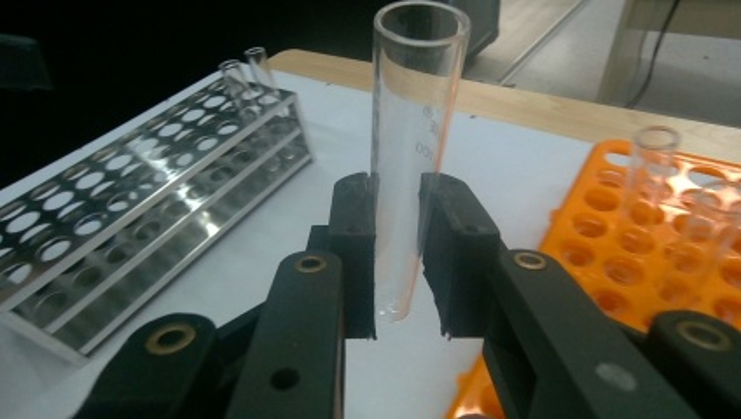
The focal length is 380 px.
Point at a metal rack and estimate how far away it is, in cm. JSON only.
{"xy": [109, 229], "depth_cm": 23.7}
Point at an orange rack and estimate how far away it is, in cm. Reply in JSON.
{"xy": [610, 252], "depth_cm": 19.6}
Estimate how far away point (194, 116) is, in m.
0.319
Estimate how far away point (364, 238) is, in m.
0.076
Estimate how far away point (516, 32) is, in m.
2.144
